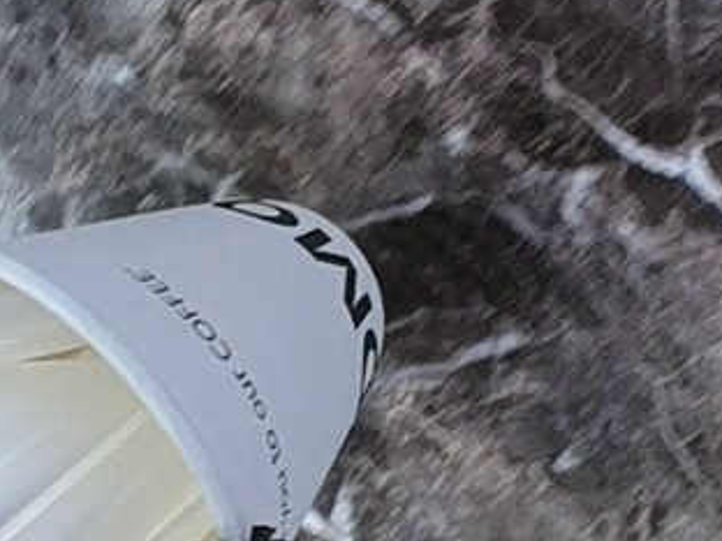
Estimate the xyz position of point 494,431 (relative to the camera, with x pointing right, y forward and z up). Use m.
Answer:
(0.044, 0.255, -0.053)

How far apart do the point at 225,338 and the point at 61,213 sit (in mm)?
166

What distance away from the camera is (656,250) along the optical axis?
24.8 cm

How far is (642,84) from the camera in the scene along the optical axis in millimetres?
244

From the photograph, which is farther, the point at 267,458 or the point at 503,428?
the point at 503,428

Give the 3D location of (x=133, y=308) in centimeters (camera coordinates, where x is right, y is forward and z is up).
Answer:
(-3.0, 10.3, -0.5)

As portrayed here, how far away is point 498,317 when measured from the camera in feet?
0.827

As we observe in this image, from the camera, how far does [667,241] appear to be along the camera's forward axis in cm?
24.7

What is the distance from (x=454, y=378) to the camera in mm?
254

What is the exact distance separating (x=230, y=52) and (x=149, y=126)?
0.037 metres

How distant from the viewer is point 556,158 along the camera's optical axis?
247mm

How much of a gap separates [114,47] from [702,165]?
0.201 meters

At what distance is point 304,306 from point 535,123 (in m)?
0.132

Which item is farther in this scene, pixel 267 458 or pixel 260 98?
pixel 260 98

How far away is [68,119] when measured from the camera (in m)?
0.254

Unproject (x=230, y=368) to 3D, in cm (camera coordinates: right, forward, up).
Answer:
(-1.8, 10.9, -1.4)

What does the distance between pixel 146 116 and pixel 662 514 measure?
0.222 metres

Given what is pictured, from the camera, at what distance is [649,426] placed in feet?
0.829

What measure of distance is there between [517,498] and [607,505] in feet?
0.104

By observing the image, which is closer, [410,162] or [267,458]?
[267,458]

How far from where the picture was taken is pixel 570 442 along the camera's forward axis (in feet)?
0.834
